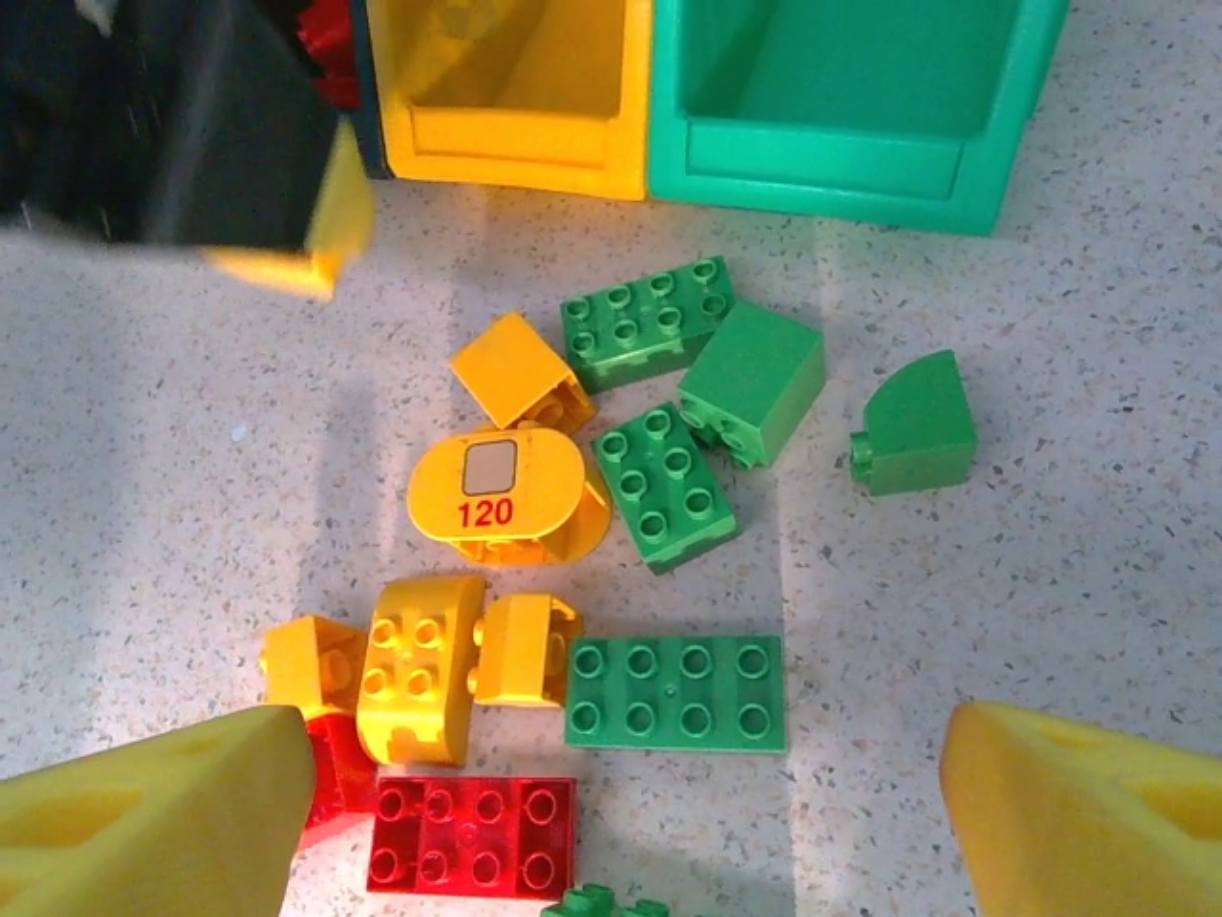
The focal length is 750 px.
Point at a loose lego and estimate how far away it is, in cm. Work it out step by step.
Pixel: (659, 488)
Edge pixels: (631, 421), (698, 554)
Apparent span = sqrt((698 - 631)^2 + (554 - 421)^2) = 149 px
True span ≈ 5.0 cm
Distance = focal length * true span / apparent span = 750 * 5.0 / 149 = 25.2 cm
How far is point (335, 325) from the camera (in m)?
0.340
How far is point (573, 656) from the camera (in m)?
0.227
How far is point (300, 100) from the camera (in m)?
0.171
